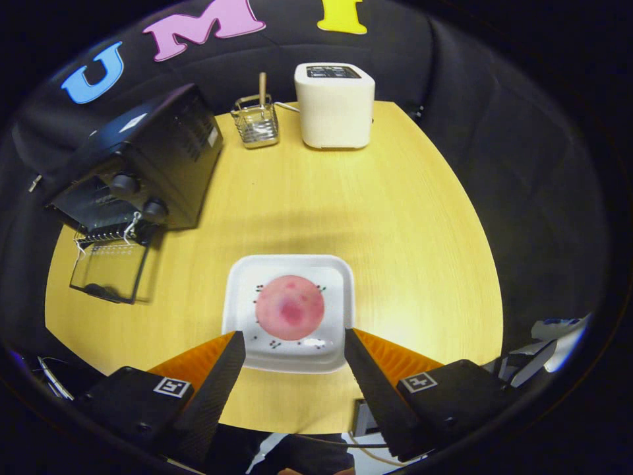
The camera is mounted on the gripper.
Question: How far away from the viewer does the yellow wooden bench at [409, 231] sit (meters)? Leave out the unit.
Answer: 0.283

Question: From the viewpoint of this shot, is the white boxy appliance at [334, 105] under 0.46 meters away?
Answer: yes

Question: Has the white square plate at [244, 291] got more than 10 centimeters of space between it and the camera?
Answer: yes

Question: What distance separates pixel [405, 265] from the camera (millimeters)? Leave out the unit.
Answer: 263

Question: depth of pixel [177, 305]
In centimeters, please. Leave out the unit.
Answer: 24.9

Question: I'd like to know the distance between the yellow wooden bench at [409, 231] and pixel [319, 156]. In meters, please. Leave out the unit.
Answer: 0.217

